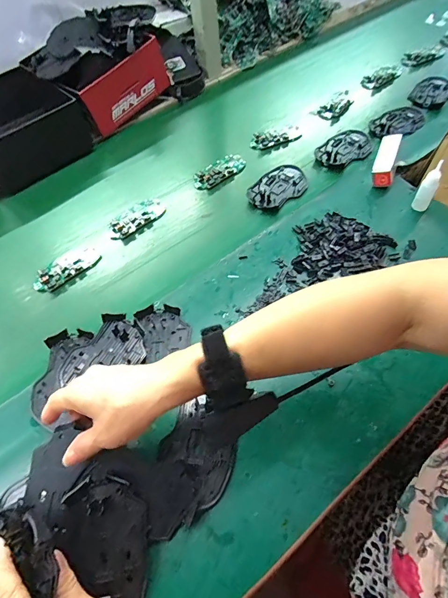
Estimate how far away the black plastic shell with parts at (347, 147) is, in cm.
64.2
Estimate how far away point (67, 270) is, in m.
0.504
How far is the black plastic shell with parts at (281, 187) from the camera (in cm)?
57.4
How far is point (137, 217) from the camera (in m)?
0.550
